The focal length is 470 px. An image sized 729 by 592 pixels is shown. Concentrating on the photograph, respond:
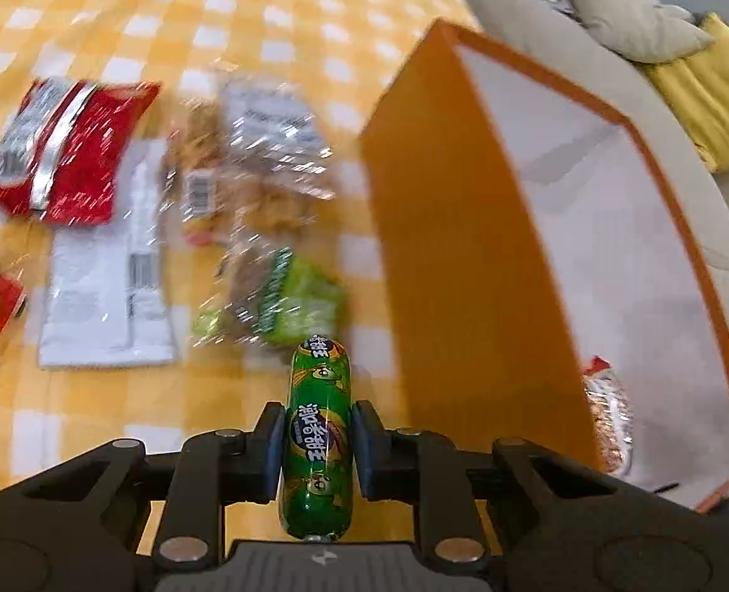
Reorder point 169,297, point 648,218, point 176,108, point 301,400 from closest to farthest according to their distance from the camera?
point 301,400
point 169,297
point 176,108
point 648,218

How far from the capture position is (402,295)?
0.864ft

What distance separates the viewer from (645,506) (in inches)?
2.56

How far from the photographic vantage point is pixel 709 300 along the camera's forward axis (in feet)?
0.903

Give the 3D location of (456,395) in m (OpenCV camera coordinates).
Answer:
(0.043, 0.046, 0.213)

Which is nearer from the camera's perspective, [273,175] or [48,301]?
[48,301]

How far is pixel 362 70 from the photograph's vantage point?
1.249 ft

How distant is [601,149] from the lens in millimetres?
367

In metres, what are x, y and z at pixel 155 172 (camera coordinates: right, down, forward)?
(-0.116, -0.070, 0.238)

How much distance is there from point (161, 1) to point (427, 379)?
0.368 metres

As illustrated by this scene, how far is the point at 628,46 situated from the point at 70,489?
127.1 cm

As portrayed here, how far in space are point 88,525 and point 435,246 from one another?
207mm

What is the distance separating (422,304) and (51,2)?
1.241ft

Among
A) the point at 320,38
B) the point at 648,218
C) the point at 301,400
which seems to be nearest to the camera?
the point at 301,400

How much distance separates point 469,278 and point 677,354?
0.701 ft

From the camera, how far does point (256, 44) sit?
0.338 metres

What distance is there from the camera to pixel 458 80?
0.224 meters

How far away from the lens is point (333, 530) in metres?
0.108

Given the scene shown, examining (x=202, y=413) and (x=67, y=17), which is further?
(x=67, y=17)

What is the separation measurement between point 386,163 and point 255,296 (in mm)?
133

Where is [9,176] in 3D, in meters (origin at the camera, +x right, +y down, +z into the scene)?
(-0.179, -0.063, 0.184)

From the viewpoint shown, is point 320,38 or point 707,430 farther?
point 320,38

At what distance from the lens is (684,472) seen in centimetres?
26.5
